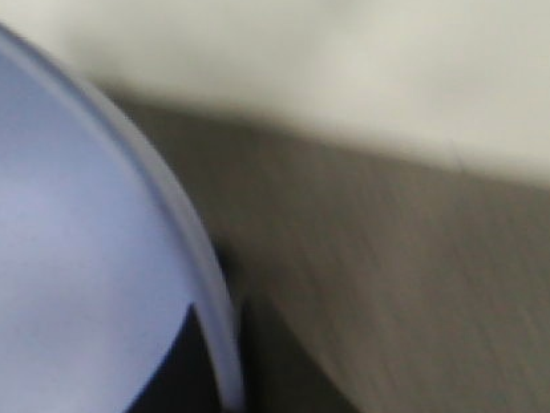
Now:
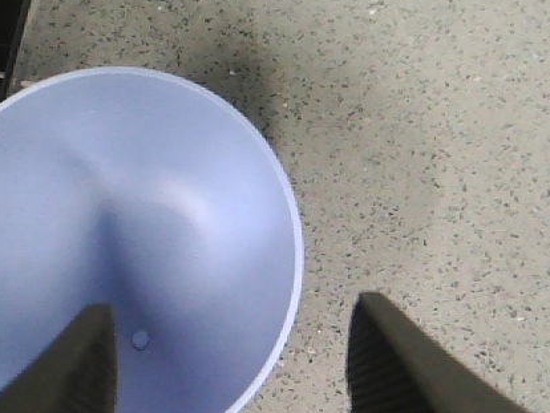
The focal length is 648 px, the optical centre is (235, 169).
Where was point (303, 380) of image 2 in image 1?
out of view
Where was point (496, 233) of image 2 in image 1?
out of view
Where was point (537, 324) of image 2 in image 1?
out of view
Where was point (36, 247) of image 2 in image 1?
out of view
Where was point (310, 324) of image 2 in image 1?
out of view
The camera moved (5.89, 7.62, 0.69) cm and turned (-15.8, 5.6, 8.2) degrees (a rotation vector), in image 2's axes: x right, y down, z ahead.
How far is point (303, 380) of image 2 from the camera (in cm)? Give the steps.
In image 1: out of view, so can't triangulate
Depth by eye ≈ 29.5 cm
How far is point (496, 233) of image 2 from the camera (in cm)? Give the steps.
In image 1: out of view, so can't triangulate
Depth by eye ≈ 30.4 cm
